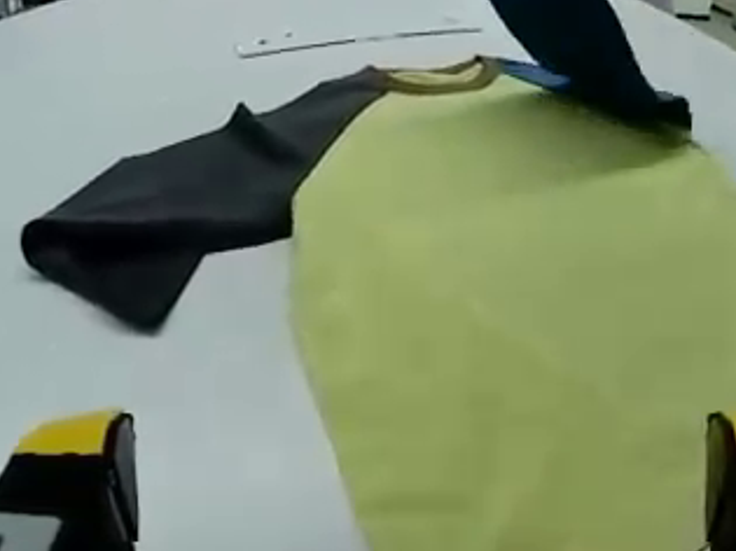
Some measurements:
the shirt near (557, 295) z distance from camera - 9.7 in.
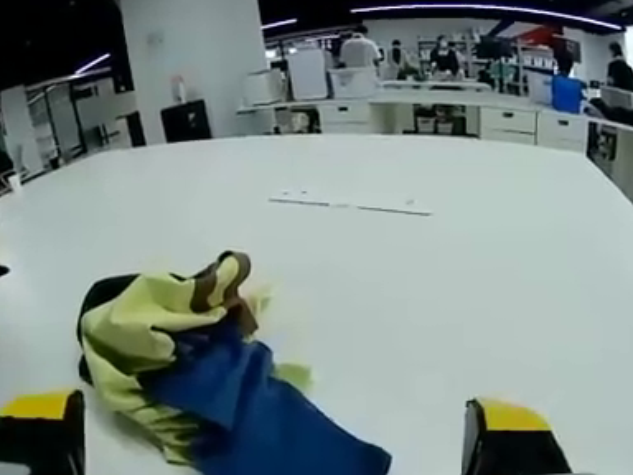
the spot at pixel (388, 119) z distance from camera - 108.4 in.
